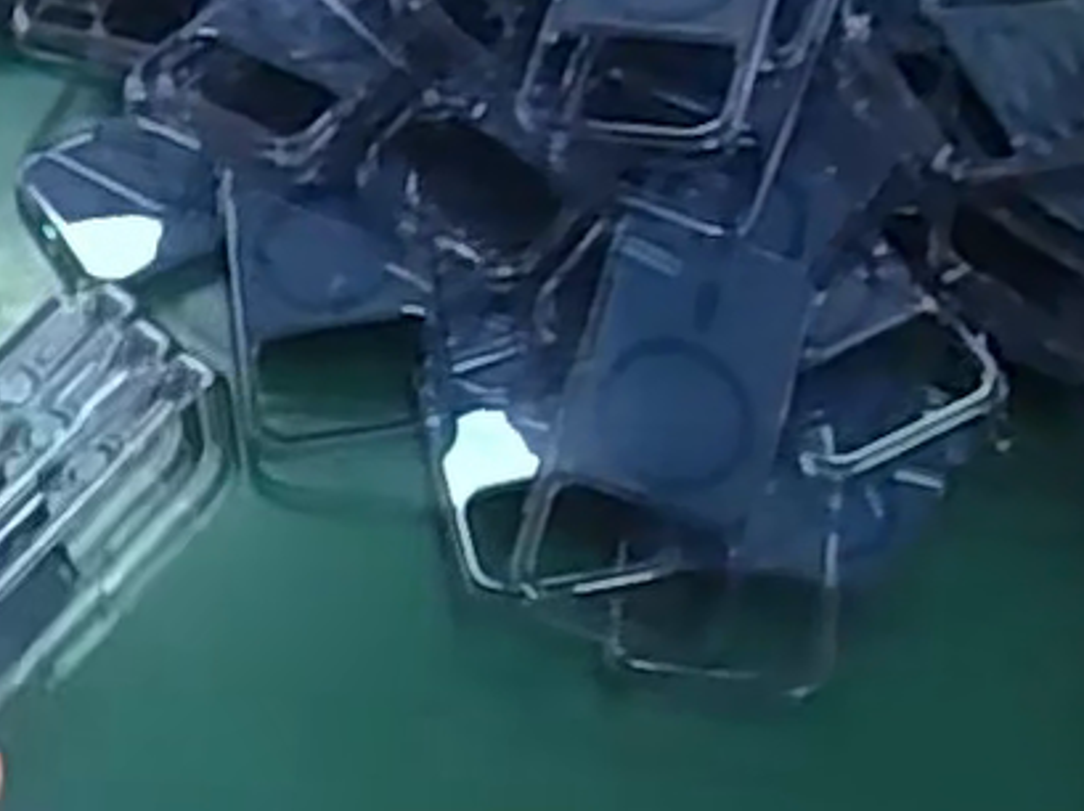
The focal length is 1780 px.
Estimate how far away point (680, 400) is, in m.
0.598
